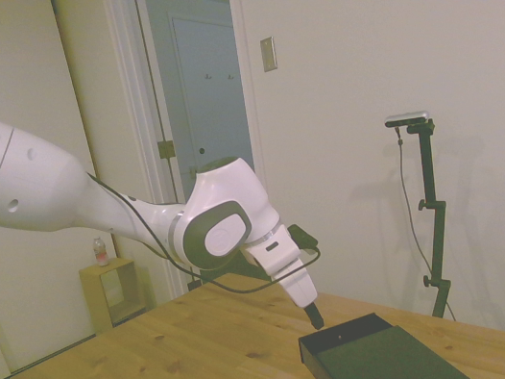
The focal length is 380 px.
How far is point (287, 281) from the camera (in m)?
0.58
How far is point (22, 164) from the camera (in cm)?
38.3
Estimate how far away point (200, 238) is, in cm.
51.9
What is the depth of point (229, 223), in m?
0.54
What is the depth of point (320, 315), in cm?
68.0
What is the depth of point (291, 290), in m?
0.59
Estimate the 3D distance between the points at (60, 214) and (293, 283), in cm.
32.5
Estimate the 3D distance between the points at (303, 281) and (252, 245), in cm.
10.1
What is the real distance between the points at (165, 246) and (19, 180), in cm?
22.5
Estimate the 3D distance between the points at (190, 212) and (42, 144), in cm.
19.3
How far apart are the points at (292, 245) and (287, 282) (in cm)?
5.7
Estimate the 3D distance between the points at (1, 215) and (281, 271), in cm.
35.7
